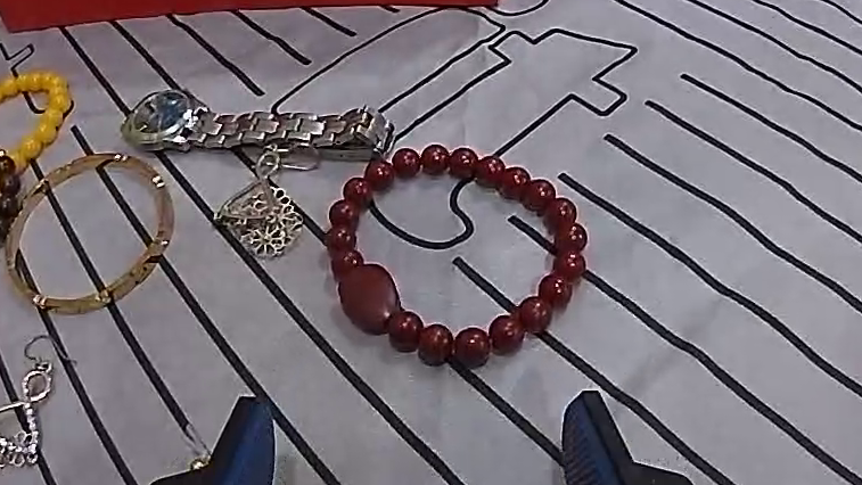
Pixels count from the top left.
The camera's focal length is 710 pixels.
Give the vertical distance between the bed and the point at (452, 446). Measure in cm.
0.0 cm
